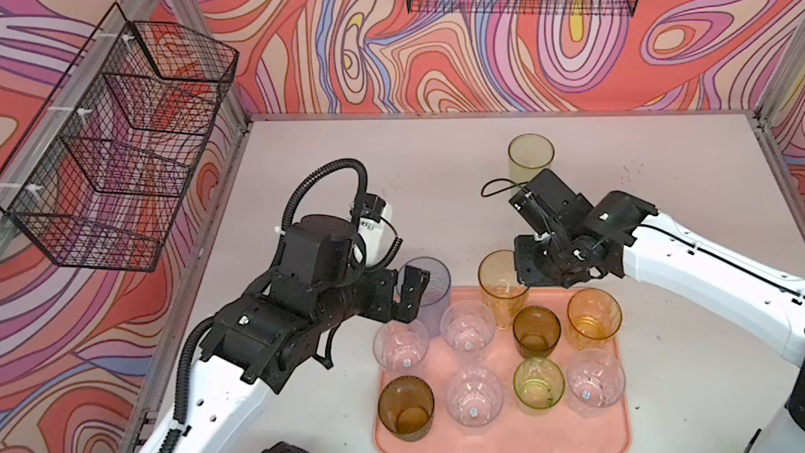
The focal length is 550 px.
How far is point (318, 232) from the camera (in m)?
0.541
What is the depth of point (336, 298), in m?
0.590
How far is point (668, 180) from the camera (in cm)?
112.1
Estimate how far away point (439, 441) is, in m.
0.815
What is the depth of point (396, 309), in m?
0.665
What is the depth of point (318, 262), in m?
0.538
